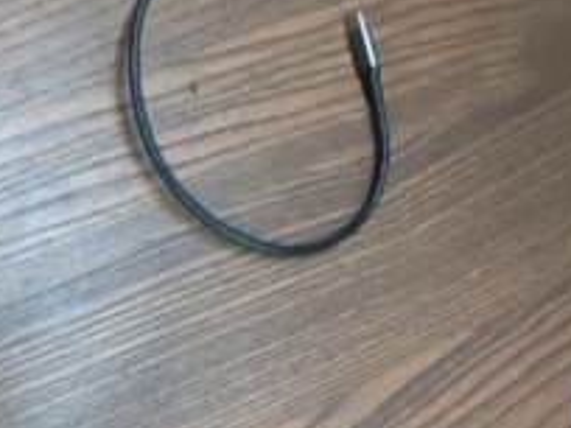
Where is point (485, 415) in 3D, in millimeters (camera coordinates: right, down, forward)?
(86, 88, 433)

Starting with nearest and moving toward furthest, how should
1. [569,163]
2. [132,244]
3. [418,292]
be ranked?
[132,244] → [418,292] → [569,163]

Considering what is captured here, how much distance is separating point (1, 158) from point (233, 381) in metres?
0.136

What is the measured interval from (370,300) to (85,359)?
13.0 centimetres

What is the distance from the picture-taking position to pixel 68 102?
386 mm

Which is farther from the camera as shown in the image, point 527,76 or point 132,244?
point 527,76

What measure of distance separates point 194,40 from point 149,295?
4.60 inches

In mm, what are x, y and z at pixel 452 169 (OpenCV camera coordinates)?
(77, -22, 448)

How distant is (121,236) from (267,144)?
0.262 feet

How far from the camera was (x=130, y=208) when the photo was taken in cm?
38.9

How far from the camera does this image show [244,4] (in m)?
0.423

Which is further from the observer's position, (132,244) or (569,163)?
(569,163)

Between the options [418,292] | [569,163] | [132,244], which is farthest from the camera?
[569,163]

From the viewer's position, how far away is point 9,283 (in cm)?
36.6

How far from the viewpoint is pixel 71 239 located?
37.7 cm

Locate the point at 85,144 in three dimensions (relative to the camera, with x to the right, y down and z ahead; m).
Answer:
(-0.087, -0.030, 0.386)

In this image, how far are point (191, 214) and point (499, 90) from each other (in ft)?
0.563

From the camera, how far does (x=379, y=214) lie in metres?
0.430

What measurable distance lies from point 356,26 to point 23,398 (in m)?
0.229

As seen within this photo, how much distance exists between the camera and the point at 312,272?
41.4 cm

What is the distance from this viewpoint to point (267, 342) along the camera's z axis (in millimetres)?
402

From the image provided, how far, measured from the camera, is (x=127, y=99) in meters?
0.395
